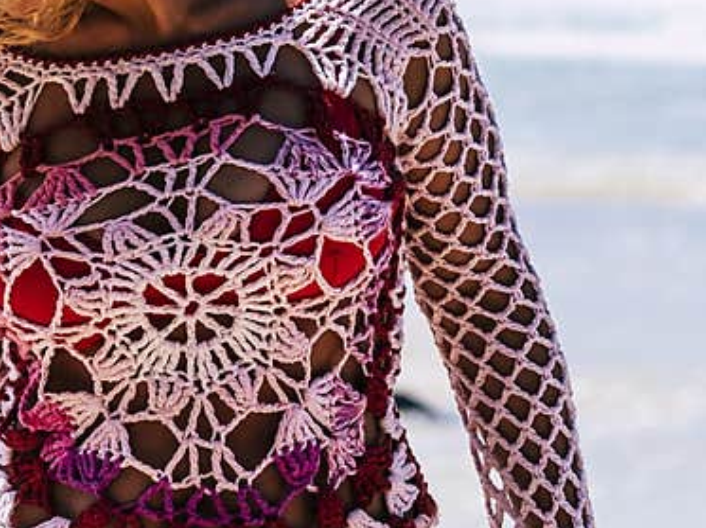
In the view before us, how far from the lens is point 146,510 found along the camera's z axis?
6.96ft

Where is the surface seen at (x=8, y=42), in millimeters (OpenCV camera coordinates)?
(-328, -211, 2160)

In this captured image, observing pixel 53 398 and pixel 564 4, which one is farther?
pixel 564 4

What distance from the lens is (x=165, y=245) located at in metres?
2.05

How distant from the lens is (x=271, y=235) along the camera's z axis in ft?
6.73

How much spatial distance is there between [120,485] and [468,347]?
0.39m

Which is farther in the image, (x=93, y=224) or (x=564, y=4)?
(x=564, y=4)

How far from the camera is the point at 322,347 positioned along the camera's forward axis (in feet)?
6.99

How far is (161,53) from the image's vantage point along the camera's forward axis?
2.12m

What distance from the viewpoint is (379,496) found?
7.19 feet

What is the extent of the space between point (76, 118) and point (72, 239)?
0.43 feet

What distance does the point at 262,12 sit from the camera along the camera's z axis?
2.15 metres

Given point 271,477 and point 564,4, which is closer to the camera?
point 271,477

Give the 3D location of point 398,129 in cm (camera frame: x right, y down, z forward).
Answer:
(4, -13, 217)

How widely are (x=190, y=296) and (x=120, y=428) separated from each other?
15cm

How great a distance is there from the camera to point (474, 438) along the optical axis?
233 cm

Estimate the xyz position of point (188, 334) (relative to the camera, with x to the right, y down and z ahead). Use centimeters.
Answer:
(-15, 6, 209)

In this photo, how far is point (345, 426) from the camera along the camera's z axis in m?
2.16

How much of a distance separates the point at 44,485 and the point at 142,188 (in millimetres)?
312

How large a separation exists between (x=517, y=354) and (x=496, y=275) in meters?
0.08

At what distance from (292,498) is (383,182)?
12.2 inches
